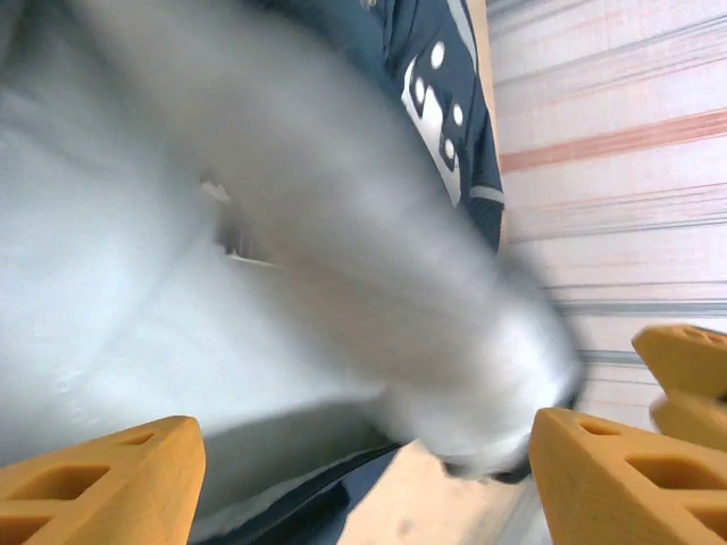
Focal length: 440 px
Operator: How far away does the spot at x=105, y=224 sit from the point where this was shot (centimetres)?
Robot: 19.6
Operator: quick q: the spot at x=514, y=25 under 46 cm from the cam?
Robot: no
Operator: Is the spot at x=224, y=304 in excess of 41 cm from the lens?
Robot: no
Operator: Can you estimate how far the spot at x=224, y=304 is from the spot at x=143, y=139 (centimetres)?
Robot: 9.1
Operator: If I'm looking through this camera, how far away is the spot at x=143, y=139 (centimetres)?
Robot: 20.6
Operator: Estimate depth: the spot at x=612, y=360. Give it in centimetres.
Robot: 62.4
